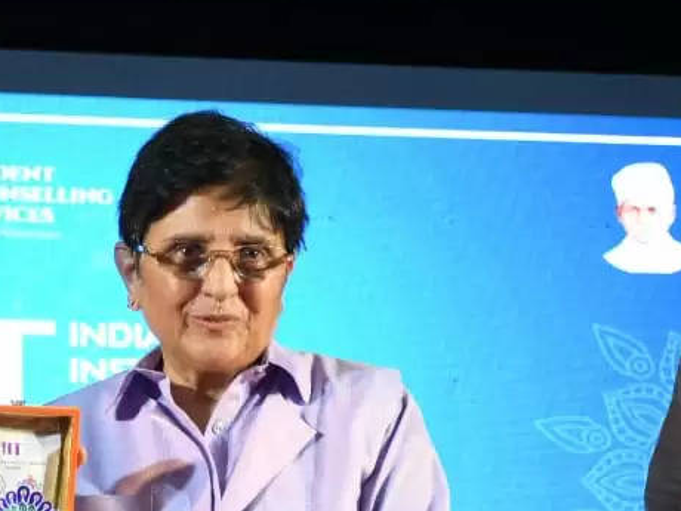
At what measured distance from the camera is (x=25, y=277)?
12.6ft

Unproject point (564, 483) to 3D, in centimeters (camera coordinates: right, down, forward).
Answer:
(50, 51, 408)

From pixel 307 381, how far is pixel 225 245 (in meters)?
0.19

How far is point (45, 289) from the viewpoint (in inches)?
152

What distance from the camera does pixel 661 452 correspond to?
2.45m

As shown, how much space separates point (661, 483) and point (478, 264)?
1.71m

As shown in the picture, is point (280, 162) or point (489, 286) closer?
point (280, 162)

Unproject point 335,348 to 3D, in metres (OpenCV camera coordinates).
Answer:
(-0.01, 0.21, 3.99)

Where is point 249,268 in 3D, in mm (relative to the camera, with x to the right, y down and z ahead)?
(-105, 15, 2070)

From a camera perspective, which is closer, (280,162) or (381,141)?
(280,162)

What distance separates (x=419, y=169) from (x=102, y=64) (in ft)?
2.46

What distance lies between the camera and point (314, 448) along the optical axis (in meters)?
2.05

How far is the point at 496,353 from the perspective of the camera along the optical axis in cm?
408

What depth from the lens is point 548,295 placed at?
13.5 ft

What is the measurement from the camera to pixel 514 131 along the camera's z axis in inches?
165

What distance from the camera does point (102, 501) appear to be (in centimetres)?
201

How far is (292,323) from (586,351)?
2.25 feet

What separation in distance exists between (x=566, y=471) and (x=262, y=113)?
41.6 inches

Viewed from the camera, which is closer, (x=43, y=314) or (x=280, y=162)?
(x=280, y=162)

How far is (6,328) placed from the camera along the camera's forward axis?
12.5 feet

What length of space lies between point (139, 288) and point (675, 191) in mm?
2345
